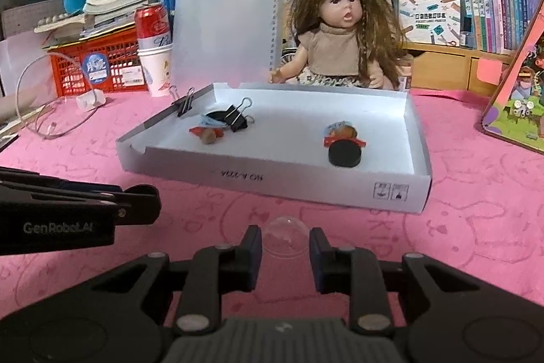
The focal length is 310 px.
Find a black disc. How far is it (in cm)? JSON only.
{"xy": [344, 154], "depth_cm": 30.3}
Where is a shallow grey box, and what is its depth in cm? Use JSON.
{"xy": [280, 146], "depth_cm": 33.9}
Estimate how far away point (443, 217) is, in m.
0.225
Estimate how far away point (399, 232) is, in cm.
21.5
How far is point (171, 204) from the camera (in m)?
0.253
